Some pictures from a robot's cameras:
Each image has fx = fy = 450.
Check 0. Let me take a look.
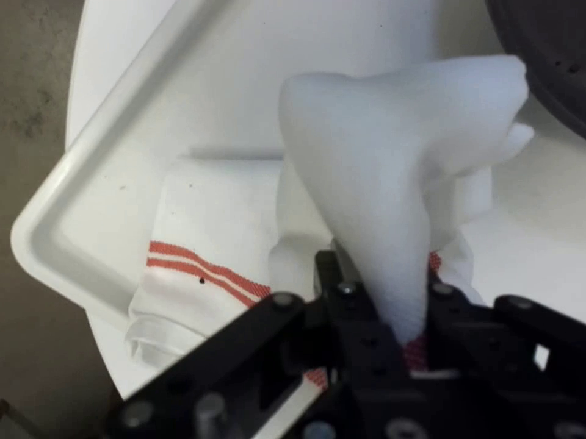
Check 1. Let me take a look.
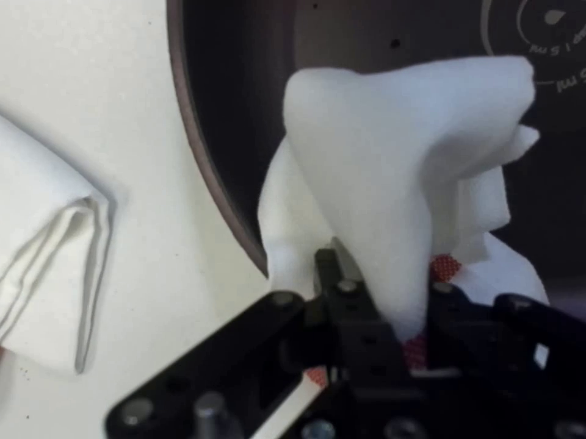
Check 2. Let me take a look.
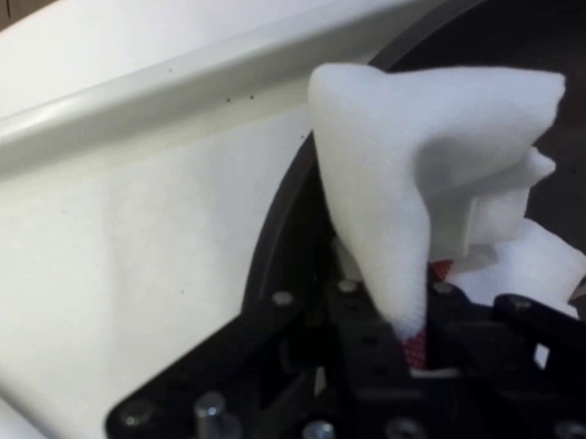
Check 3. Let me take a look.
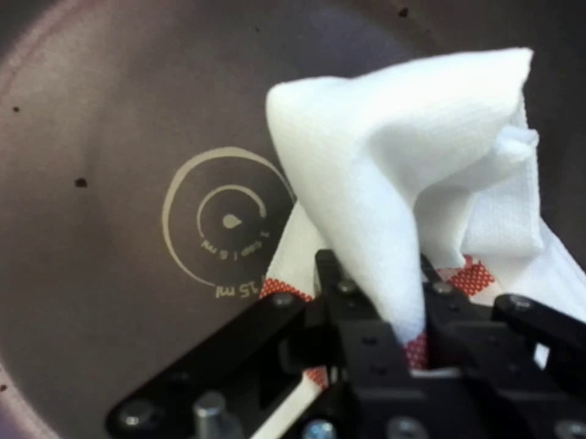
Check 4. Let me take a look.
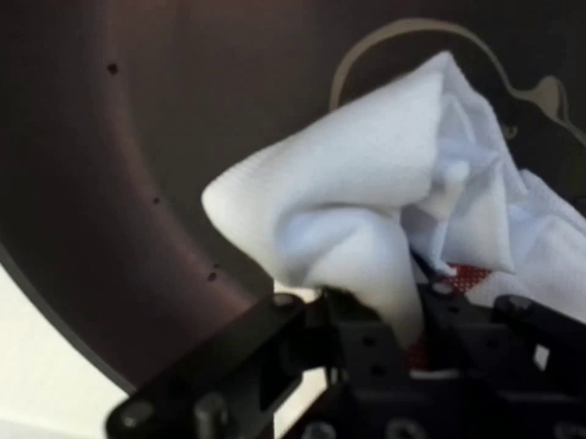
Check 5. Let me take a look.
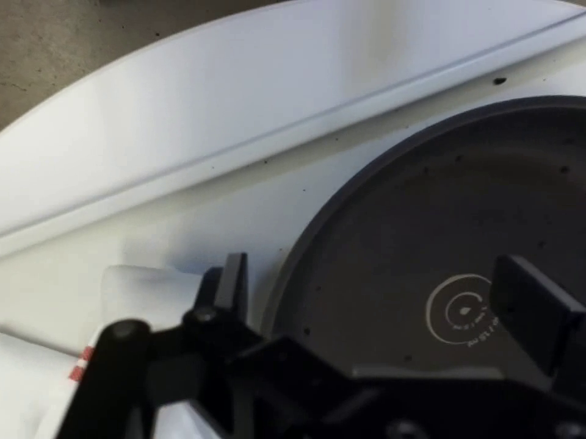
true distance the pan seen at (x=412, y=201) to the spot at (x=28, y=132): 9.5 inches.
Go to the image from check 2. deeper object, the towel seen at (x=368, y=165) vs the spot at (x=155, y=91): The spot at (x=155, y=91).
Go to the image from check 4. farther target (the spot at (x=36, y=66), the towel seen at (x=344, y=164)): The spot at (x=36, y=66).
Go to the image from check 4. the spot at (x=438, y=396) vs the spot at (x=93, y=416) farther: The spot at (x=93, y=416).
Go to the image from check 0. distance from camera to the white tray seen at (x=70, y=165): 10.8 inches.
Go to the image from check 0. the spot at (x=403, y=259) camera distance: 5.0 inches.
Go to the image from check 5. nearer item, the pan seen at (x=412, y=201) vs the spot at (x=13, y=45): The pan seen at (x=412, y=201).
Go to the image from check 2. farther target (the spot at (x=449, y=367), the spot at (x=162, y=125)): The spot at (x=162, y=125).
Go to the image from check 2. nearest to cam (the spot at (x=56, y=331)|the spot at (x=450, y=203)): The spot at (x=450, y=203).
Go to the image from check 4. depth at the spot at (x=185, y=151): 7.1 inches.
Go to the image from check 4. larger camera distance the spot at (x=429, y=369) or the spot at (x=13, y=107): The spot at (x=13, y=107).
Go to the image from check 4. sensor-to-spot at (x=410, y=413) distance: 3.0 inches.
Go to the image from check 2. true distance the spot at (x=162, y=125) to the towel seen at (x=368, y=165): 5.4 inches.
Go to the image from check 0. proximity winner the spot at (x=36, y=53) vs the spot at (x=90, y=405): The spot at (x=36, y=53).
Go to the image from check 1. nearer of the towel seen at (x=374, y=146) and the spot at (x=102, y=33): The towel seen at (x=374, y=146).
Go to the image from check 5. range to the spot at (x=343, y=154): 11.4 inches.
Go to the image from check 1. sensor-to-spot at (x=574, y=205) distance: 8.1 inches.
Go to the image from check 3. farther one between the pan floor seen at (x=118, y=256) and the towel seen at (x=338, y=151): The pan floor.
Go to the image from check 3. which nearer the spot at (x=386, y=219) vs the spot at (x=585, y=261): The spot at (x=386, y=219).
